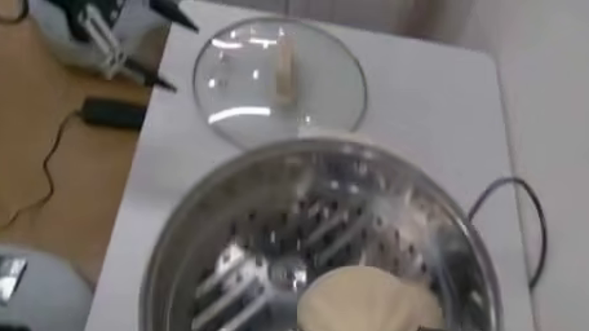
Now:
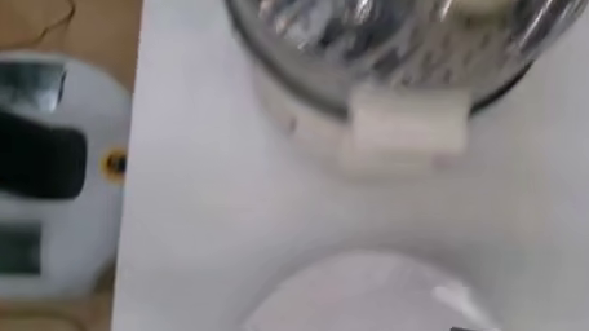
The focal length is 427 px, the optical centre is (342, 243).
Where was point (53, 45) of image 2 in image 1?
[23, 228]
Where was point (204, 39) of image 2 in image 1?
hidden
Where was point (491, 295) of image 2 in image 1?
out of view
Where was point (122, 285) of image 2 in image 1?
out of view
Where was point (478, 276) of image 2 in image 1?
out of view
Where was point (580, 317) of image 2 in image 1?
out of view
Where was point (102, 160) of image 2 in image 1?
out of view
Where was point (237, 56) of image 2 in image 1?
out of view
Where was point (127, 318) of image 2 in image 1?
out of view
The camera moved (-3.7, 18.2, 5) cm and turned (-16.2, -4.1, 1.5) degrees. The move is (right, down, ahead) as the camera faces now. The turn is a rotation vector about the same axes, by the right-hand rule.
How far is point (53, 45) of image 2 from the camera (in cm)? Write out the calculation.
Same point in image 1: (23, 228)
Lens distortion: small
Without the rotation = (23, 228) rotated by (16.2, 4.1, -1.5) degrees = (53, 115)
Shift in y = 115 − 45 = 70 px
Pixels from centre = 115 − 243 = -128 px
Depth = (focal length × move down − pixels from centre × move ahead) ÷ shift = (427 × 18.2 − (-128) × 5) ÷ 70 = (7771.4 − (-640)) ÷ 70 = 8411.4 ÷ 70 = 120.2 cm
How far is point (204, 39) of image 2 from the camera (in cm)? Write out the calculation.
Same point in image 1: hidden, so can't triangulate
Estimated depth ≈ 49.8 cm
